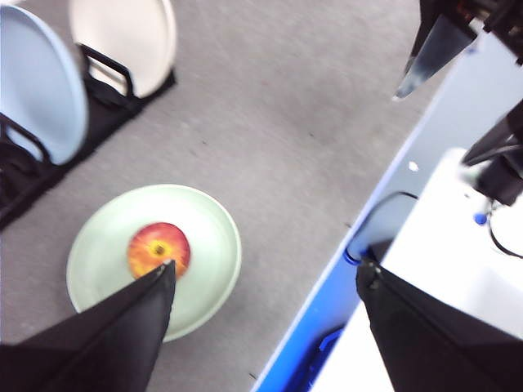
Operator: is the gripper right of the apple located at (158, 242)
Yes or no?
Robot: Yes.
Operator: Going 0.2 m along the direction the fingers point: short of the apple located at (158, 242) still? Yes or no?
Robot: Yes.
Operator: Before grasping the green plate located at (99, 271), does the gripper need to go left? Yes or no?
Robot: Yes.
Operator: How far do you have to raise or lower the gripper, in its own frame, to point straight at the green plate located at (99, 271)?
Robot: The TCP, moving up or down in the tool frame to center on the green plate located at (99, 271), needs to go 0.175 m down.
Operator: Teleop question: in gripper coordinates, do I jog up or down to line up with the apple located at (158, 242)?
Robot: To aim directly at the apple located at (158, 242), the end effector must shift, in its own frame, down.
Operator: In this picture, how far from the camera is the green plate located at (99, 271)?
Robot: The camera sees the green plate located at (99, 271) at a depth of 0.458 m.
